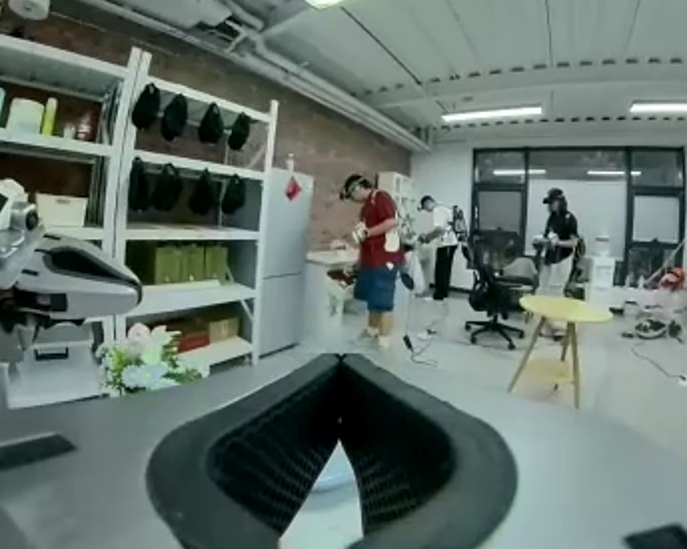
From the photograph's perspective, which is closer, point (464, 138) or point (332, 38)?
point (332, 38)

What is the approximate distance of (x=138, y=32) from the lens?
1.58 m

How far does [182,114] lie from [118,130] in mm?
372

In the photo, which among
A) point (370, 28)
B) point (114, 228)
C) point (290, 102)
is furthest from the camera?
point (290, 102)

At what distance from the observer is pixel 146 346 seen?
0.47 m

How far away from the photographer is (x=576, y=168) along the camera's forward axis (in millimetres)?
4000

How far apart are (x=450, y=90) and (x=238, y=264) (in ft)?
10.25

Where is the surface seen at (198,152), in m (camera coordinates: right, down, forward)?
(-1.231, -0.985, 2.254)

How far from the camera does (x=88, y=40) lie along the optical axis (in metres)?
1.33

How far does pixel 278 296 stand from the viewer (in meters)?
2.53

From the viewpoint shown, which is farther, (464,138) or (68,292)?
(464,138)

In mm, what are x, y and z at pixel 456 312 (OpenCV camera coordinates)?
(1522, 547, 4058)

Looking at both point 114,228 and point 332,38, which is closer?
point 114,228

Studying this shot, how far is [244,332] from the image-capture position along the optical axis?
238.9 centimetres

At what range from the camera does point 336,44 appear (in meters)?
2.56

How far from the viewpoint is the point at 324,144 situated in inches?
141.73

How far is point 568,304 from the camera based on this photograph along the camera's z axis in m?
1.84

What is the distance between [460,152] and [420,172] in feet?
2.84

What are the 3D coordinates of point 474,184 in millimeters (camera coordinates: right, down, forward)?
(2371, -1544, 5027)

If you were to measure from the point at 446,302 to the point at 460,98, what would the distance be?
3.00 meters

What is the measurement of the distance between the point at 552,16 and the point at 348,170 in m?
3.06

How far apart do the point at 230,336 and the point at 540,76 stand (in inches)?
157.13

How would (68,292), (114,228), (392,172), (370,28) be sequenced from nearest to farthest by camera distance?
1. (68,292)
2. (114,228)
3. (370,28)
4. (392,172)
